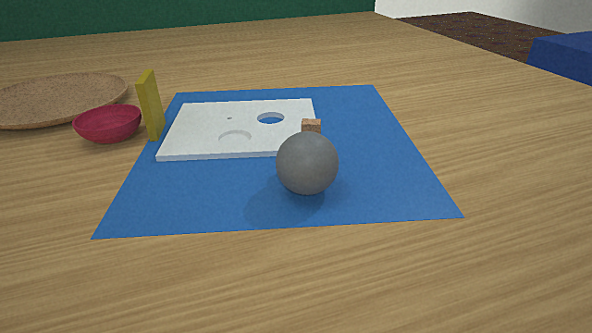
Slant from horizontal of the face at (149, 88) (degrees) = 89
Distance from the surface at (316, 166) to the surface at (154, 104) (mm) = 270
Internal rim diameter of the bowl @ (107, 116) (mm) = 80
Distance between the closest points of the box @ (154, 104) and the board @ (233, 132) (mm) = 12
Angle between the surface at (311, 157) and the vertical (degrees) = 42
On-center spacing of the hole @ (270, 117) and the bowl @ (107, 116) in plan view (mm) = 222
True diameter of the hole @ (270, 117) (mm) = 41
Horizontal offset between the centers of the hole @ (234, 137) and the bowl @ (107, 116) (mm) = 175
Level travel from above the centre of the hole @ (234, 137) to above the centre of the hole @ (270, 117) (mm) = 75
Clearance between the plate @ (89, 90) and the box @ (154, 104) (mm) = 93
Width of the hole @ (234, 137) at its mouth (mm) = 44
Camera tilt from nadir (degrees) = 57
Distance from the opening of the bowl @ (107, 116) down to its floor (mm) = 28
